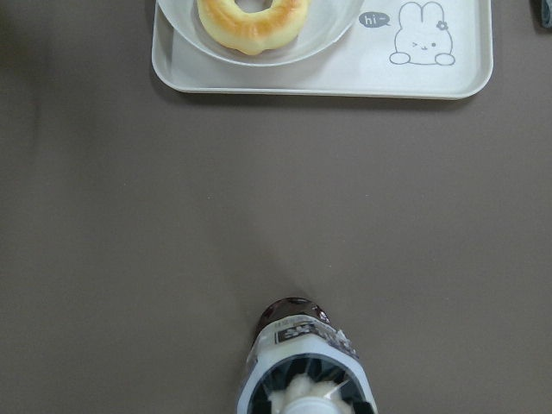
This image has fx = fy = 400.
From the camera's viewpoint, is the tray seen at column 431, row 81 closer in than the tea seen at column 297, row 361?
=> no
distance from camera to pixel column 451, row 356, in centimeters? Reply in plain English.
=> From the viewpoint of this photo, pixel column 451, row 356 is 33.7cm away.
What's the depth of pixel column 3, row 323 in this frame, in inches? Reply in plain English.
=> Relative to the camera, pixel column 3, row 323 sits at a depth of 13.6in.
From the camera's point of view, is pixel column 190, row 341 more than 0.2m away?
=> yes
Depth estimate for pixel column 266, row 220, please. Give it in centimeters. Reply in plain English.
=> The camera sees pixel column 266, row 220 at a depth of 35.3cm.
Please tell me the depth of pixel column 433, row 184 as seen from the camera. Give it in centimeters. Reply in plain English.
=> In this image, the depth of pixel column 433, row 184 is roughly 35.5cm.
